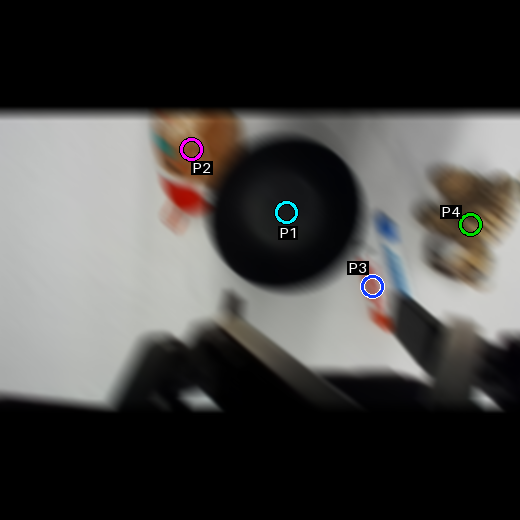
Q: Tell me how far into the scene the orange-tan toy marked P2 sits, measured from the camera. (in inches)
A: 12in
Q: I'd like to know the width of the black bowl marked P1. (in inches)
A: 7in
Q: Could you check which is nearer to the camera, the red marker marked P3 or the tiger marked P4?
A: the tiger
